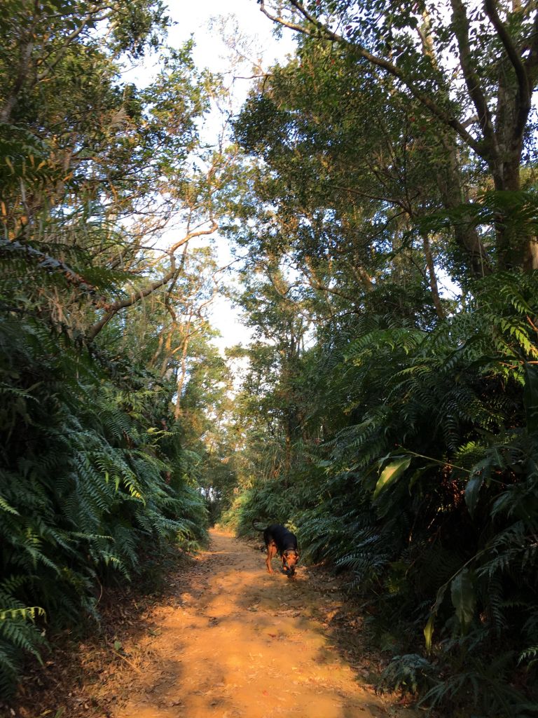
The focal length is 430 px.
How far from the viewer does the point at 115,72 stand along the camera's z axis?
255 inches

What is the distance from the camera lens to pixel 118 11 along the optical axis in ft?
19.1

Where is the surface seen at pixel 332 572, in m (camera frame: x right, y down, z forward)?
(0.90, 3.02, 6.04)

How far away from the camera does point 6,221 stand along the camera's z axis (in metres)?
3.44

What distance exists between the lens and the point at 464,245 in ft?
19.7

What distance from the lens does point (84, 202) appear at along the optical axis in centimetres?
383

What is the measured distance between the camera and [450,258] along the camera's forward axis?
8.41 metres

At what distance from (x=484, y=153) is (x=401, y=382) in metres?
3.27

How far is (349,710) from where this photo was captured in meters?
2.85

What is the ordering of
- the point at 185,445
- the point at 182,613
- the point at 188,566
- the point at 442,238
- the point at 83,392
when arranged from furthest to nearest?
the point at 185,445 > the point at 442,238 > the point at 188,566 > the point at 182,613 > the point at 83,392

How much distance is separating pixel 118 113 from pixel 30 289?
13.1 feet

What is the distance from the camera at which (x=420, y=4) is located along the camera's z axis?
450cm

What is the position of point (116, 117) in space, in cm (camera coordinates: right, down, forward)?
(-214, -339, 598)

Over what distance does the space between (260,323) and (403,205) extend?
37.2 ft

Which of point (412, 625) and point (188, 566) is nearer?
point (412, 625)

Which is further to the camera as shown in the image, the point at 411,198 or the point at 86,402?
the point at 411,198

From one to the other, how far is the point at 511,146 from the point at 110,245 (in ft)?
14.3

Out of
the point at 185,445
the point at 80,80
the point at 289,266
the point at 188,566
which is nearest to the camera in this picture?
the point at 80,80

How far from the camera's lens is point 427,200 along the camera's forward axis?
813cm

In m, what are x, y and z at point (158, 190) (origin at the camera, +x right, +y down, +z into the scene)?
(-2.10, -3.21, 8.12)

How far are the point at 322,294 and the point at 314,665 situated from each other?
1103 centimetres

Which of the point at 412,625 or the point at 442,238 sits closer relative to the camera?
the point at 412,625

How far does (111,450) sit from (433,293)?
4887 mm
